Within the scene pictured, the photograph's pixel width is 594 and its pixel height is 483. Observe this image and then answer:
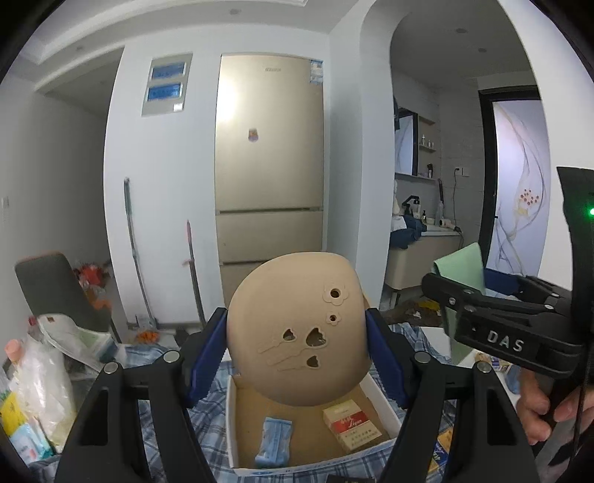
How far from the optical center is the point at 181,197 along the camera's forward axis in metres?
1.356

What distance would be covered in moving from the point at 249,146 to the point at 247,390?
93.8cm

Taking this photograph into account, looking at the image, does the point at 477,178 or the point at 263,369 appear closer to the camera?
the point at 263,369

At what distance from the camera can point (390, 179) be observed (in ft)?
4.078

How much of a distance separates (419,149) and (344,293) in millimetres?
2129

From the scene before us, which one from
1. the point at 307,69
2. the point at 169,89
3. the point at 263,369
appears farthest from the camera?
the point at 169,89

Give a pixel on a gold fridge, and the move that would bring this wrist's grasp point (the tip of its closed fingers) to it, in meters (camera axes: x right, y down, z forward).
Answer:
(269, 167), offset (-0.124, -0.411, 0.856)

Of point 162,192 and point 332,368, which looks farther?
point 162,192

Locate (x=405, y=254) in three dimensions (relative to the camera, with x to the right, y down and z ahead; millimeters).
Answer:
(718, 26, 1385)

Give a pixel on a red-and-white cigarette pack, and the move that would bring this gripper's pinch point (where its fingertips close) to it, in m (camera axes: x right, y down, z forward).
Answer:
[351,427], offset (0.080, 0.224, 0.122)

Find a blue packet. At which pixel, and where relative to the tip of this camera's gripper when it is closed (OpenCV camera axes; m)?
[273, 442], offset (-0.031, 0.219, 0.091)

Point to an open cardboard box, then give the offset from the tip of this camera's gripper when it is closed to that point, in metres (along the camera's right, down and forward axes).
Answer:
(232, 427), offset (-0.093, 0.222, 0.117)

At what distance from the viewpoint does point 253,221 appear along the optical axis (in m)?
1.037

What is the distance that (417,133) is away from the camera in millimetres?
1622

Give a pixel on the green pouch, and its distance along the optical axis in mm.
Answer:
(460, 264), 154 mm

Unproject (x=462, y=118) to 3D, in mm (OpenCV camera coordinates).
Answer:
(1525, -1220, 1418)

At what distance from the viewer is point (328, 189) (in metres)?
1.627

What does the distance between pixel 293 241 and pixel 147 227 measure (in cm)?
104.9

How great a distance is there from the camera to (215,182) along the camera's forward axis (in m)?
0.943

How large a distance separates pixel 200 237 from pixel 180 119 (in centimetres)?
84.3

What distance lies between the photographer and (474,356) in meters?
0.385

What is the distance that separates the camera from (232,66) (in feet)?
2.585

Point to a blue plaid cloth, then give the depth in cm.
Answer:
[207,422], 26.3 cm
